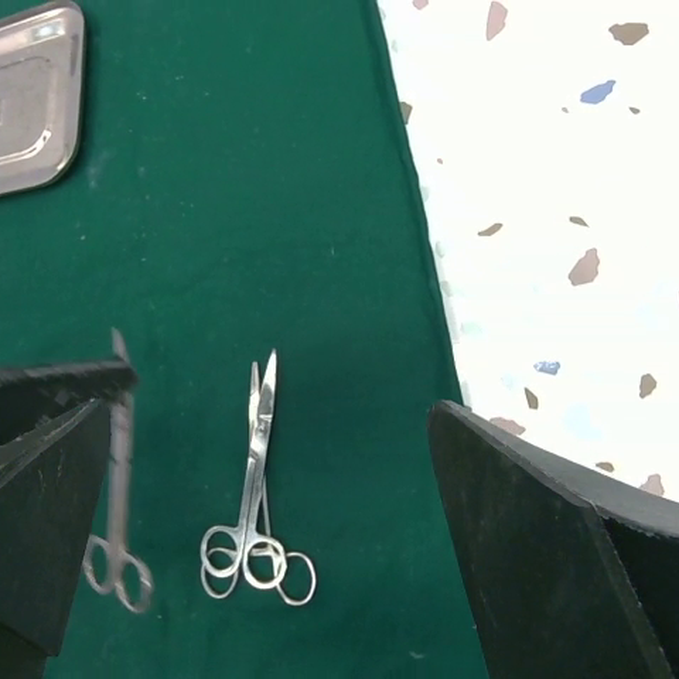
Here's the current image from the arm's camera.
> my fingertips and the scissor-like instrument seen at (118, 558), less than 10 centimeters apart?
Options: No | Yes
No
> my fingertips and the cloth seen at (235, 215): how far apart?
Options: 37 centimeters | 85 centimeters | 25 centimeters | 56 centimeters
25 centimeters
